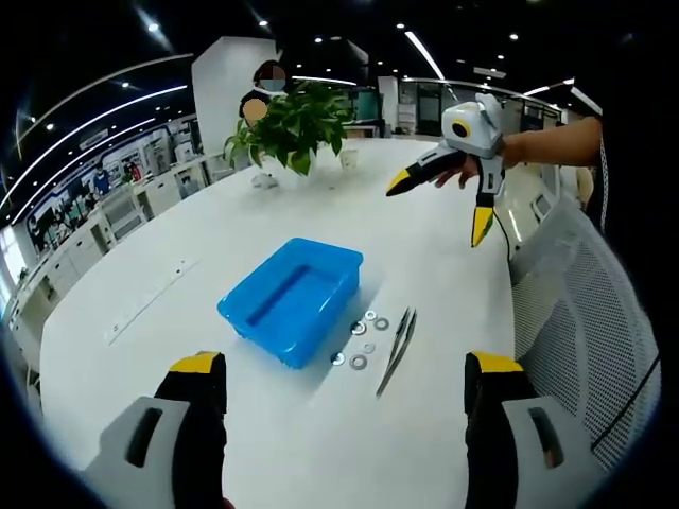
The range offset of the blue container at pixel <294, 296> beyond the washers at pixel <368, 348> is seven centimetres.
Measured from the camera, the point at <166, 153> is two hundred fifty-four centimetres away.
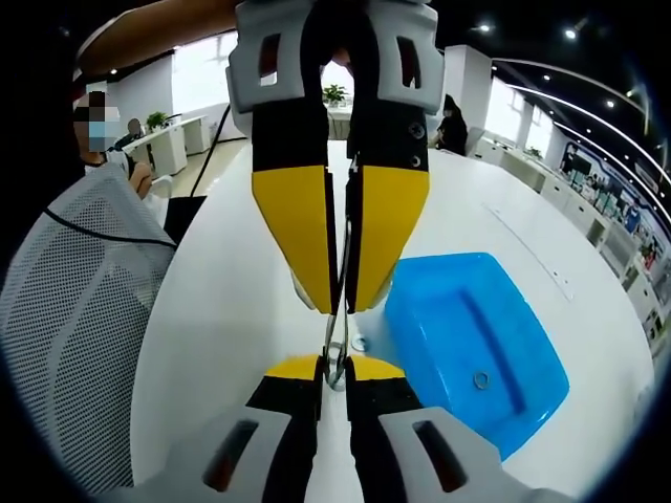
Measured from the camera, the point at <478, 314> is nineteen centimetres away.
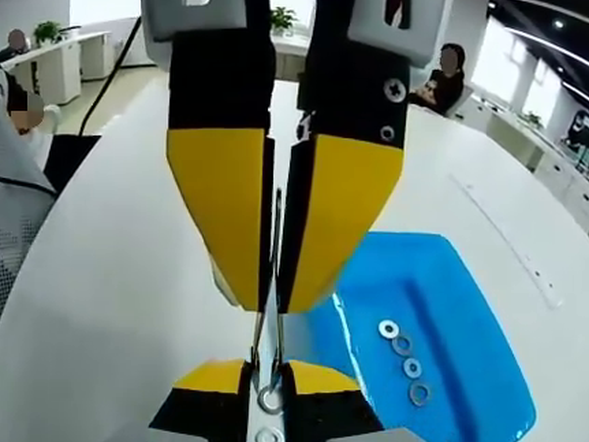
Measured from the camera, the point at <93, 271> is eighteen centimetres away.
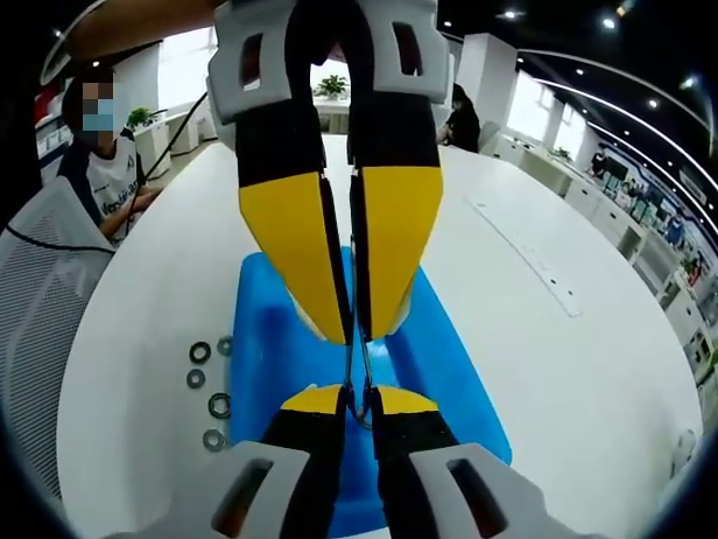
Measured from the camera, the thin silvery metal tweezers at pixel <357, 370> is sixteen centimetres away.
